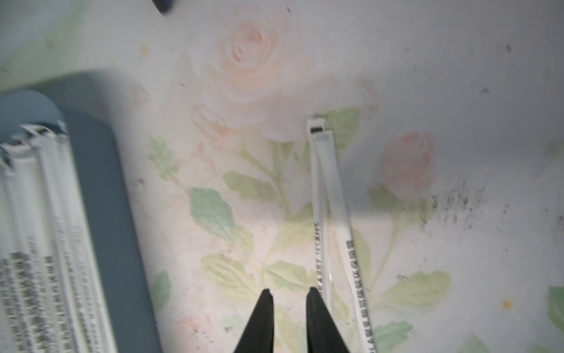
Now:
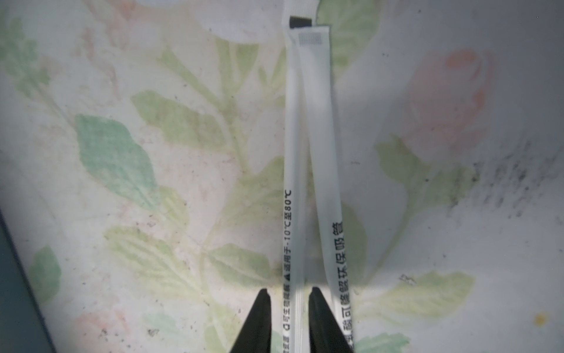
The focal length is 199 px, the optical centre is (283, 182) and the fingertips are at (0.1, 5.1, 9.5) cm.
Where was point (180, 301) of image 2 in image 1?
[248, 304]
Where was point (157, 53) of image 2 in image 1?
[237, 151]
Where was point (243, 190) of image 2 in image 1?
[288, 224]
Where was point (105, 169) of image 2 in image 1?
[204, 218]
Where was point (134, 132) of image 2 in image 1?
[223, 195]
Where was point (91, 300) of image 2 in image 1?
[188, 306]
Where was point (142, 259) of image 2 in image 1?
[223, 274]
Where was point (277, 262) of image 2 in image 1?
[312, 271]
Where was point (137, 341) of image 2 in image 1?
[217, 337]
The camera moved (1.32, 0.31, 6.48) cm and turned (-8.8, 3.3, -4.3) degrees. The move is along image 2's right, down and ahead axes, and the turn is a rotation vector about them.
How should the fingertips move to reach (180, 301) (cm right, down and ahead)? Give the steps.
In image 1: (248, 304)
Lens distortion: small
Corrected for the turn = (248, 304) rotated by (8.8, -3.3, 4.3) degrees = (232, 263)
Parallax in x = 232 - 180 = 52 px
Pixels from centre = 232 - 283 = -51 px
Depth = (focal length * move right - pixels from centre * move ahead) / parallax = (199 * 1.32 - (-51) * 6.48) / 52 = (262.68 - (-330.48)) / 52 = 593.16 / 52 = 11.4 cm
Right of the camera ≈ -5.9 cm
Down from the camera ≈ 6.4 cm
From the fingertips = (right, down, depth) - fingertips = (-5.9, 6.4, 11.4) - (0.1, 5.1, 9.5) = (-6.0, 1.3, 1.9) cm
If I closed now, would that point be between the fingertips? no
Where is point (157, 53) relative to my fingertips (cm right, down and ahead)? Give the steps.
In image 1: (237, 151)
Lens distortion: small
Corrected for the turn = (237, 151) rotated by (8.8, -3.3, 4.3) degrees = (226, 114)
Parallax in x = 226 - 157 = 69 px
Pixels from centre = 226 - 283 = -57 px
Depth = (focal length * move right - pixels from centre * move ahead) / parallax = (199 * 1.32 - (-57) * 6.48) / 69 = (262.68 - (-369.36)) / 69 = 632.04 / 69 = 9.2 cm
Right of the camera ≈ -5.9 cm
Down from the camera ≈ -5.6 cm
From the fingertips = (right, down, depth) - fingertips = (-5.9, -5.6, 9.2) - (0.1, 5.1, 9.5) = (-6.0, -10.7, -0.3) cm
If I closed now, would that point be between the fingertips? no
